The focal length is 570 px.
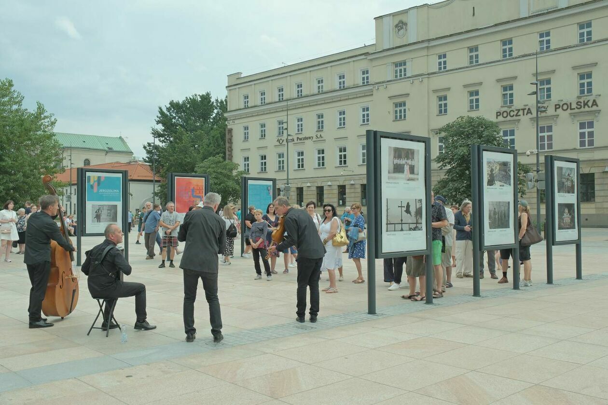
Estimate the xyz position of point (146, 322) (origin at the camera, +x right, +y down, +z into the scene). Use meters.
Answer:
(-2.15, 1.63, 7.83)

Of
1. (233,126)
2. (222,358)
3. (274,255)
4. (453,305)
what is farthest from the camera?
(233,126)

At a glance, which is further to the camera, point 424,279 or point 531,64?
point 531,64

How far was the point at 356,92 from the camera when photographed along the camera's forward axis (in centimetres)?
5831

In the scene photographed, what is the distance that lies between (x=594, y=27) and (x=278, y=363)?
4486cm

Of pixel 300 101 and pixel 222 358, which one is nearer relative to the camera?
pixel 222 358

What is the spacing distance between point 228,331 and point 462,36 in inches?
1848

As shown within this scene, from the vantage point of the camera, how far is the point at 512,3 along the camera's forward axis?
153ft

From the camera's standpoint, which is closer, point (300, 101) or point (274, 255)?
point (274, 255)

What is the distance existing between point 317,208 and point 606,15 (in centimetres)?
3296

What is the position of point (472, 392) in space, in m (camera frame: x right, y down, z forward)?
(1.46, 1.65, 4.98)

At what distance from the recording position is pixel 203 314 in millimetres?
8945

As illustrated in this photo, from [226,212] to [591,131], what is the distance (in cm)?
3547

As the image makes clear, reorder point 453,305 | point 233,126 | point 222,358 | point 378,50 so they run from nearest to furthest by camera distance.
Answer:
point 222,358, point 453,305, point 378,50, point 233,126

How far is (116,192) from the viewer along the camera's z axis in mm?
15000

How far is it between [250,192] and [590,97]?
33398mm

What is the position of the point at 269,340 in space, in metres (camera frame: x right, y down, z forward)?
(-0.44, 1.72, 7.18)

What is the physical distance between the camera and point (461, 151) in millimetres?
41219

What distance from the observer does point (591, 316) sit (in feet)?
28.2

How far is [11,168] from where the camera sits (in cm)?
3891

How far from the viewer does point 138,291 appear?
25.0 feet

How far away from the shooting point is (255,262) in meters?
14.1

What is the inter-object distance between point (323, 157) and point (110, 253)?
54.7 meters
